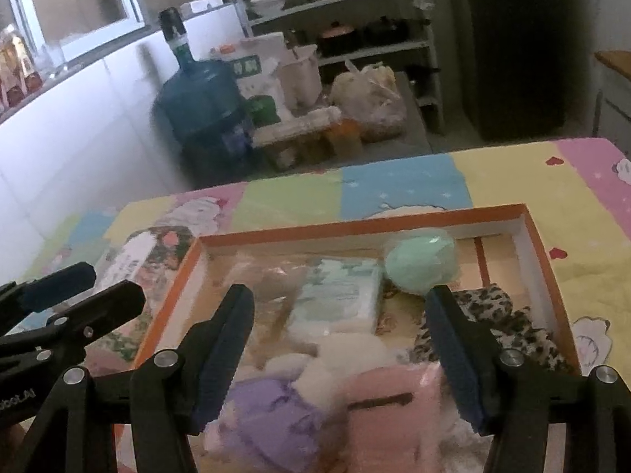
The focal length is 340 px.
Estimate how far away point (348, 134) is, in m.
0.95
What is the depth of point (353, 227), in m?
0.27
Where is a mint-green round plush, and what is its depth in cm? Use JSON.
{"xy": [419, 261], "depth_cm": 20.6}
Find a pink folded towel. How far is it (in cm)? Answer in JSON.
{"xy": [388, 431], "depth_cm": 12.6}
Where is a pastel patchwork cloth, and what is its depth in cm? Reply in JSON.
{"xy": [619, 244], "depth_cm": 21.1}
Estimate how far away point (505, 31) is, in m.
1.40
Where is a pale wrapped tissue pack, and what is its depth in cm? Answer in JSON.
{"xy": [339, 299], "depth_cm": 21.9}
